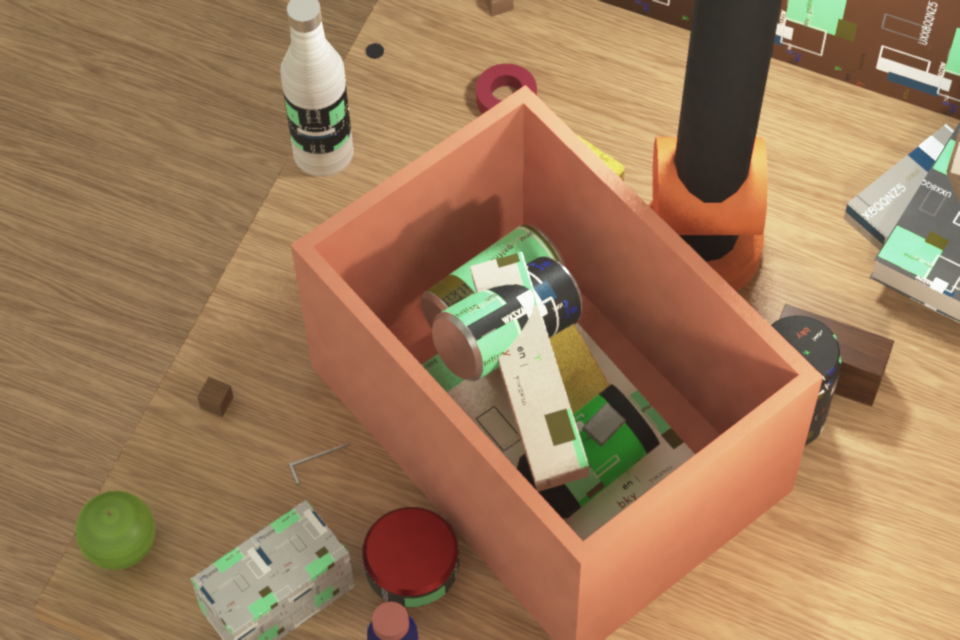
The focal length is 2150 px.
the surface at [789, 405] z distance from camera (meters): 1.8
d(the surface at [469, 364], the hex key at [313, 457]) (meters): 0.2
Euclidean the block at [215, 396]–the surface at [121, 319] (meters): 1.1
